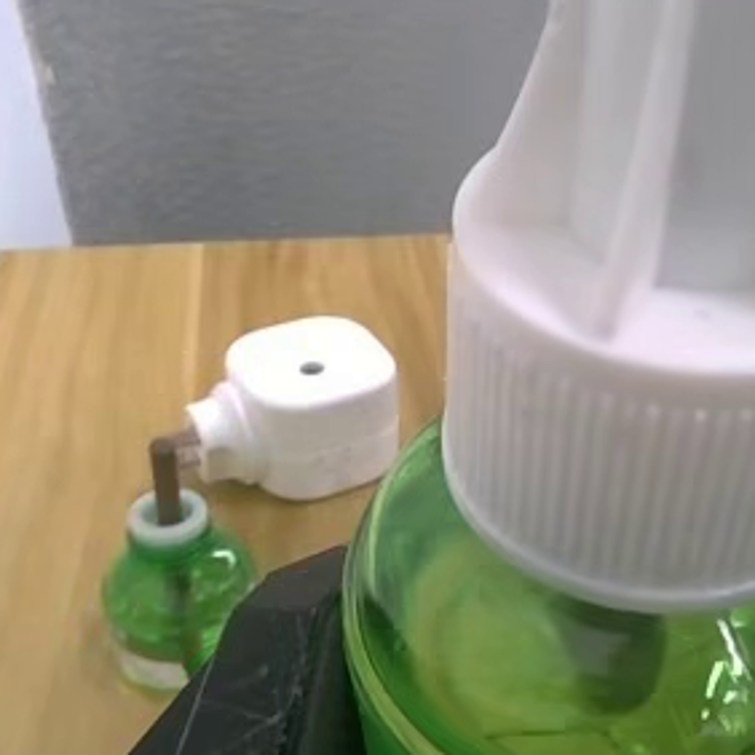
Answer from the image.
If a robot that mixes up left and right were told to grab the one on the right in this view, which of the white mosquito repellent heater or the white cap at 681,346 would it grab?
the white mosquito repellent heater
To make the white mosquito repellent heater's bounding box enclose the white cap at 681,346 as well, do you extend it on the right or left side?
right
